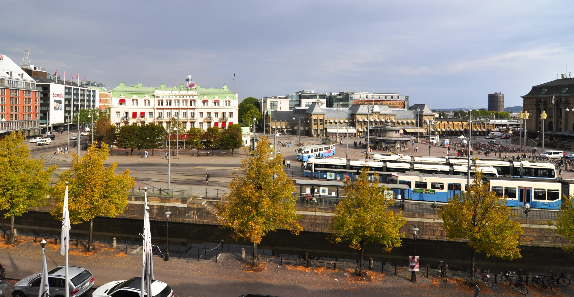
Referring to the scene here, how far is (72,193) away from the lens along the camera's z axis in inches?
1014

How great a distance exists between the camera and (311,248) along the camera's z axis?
3095 centimetres

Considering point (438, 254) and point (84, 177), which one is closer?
point (84, 177)

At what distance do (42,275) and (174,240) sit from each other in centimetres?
1858

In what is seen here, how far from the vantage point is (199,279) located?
68.7ft

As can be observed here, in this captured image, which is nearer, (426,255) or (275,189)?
(275,189)

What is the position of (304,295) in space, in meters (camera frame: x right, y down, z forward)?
(0.91, 7.58, 19.19)

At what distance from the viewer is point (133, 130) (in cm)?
6994

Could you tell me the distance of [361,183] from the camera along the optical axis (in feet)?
75.6

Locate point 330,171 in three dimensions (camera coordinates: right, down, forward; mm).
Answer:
(5186, 2800, 44719)

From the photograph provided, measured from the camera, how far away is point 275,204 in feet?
77.7

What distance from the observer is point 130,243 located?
3044 cm

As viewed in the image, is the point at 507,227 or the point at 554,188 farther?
the point at 554,188

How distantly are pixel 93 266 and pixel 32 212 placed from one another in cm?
2005

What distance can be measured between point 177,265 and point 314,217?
13.8m

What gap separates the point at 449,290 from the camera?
2083 cm

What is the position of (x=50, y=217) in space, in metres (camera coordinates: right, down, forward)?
(-23.32, 6.76, 36.78)

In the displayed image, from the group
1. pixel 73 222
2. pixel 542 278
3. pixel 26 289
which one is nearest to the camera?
pixel 26 289

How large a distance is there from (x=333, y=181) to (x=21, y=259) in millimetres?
26030

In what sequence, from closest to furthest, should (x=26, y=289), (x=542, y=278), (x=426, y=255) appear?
(x=26, y=289)
(x=542, y=278)
(x=426, y=255)

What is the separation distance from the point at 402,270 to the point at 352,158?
37626mm

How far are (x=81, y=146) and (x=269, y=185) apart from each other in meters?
69.8

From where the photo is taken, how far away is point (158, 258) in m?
24.4
